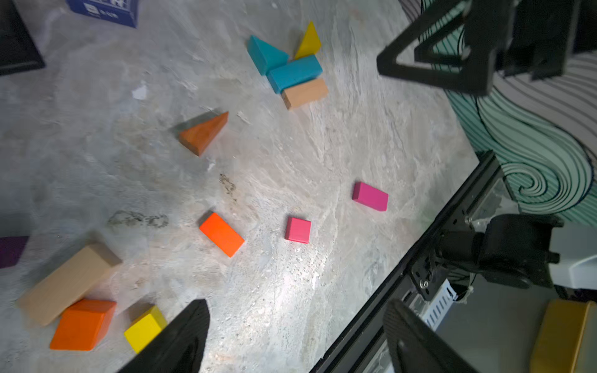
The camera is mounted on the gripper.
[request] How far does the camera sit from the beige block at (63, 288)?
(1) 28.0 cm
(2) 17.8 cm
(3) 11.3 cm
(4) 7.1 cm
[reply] 2
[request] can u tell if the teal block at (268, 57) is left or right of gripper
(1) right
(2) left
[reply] 2
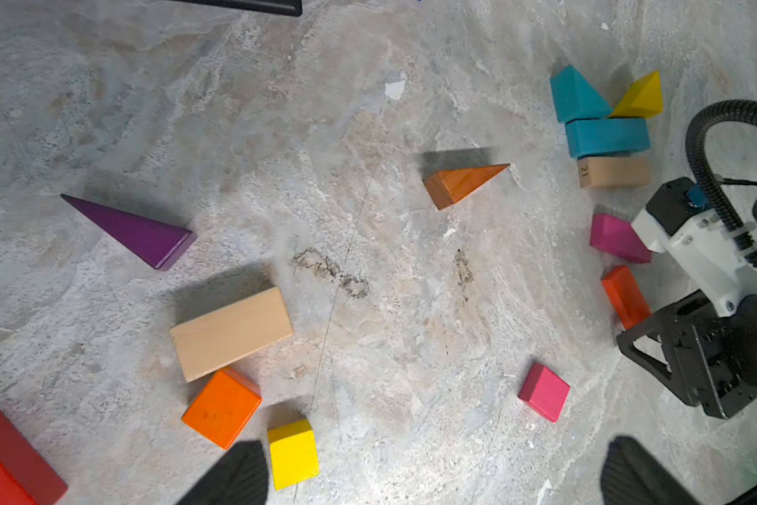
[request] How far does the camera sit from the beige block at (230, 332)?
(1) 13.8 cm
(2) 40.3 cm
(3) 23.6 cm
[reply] 3
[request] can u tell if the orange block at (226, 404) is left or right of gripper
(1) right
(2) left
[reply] 2
